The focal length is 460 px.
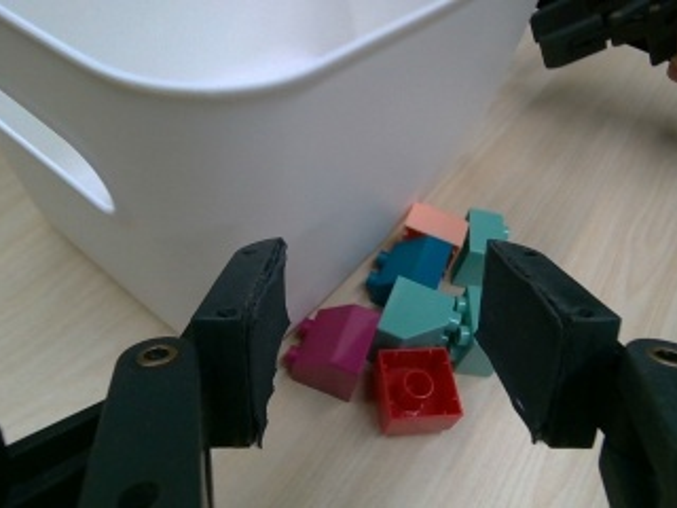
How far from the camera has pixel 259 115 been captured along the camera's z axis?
0.10 meters

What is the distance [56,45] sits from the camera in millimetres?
98

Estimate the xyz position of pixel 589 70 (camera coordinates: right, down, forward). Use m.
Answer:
(0.242, -0.177, 0.436)

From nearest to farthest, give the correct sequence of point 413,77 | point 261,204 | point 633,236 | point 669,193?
point 261,204
point 413,77
point 633,236
point 669,193

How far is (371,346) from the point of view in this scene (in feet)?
0.69

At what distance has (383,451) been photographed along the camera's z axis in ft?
0.65

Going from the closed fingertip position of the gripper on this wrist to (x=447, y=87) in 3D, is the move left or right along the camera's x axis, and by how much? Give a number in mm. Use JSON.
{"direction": "right", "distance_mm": 34}

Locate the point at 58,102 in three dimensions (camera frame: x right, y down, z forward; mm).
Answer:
(-71, -38, 116)

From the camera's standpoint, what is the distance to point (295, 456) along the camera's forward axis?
7.61 inches

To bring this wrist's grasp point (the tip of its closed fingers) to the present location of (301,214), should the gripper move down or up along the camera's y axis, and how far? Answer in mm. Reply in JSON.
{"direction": "up", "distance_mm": 20}

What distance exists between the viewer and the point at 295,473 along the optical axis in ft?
0.62

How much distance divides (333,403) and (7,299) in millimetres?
165

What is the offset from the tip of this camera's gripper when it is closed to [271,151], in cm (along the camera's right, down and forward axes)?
(-2.8, -3.3, 0.2)

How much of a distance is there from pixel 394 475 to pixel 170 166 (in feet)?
0.51

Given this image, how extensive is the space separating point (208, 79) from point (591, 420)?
30.8 centimetres

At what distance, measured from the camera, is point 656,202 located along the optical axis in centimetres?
32.4

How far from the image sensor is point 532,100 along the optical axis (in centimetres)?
39.2

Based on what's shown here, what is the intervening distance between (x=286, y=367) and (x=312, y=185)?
10.8 cm

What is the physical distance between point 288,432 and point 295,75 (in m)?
0.15

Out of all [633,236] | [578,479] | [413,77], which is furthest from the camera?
[633,236]

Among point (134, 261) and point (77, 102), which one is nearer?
point (77, 102)

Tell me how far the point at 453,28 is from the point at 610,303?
0.625 ft

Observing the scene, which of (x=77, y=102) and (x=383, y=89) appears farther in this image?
(x=383, y=89)

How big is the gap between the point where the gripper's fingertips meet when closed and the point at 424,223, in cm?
13.6

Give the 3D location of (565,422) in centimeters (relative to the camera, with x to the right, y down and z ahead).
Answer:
(3.8, 2.8, 7.5)

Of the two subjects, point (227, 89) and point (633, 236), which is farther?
point (633, 236)

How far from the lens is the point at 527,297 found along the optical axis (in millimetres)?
82
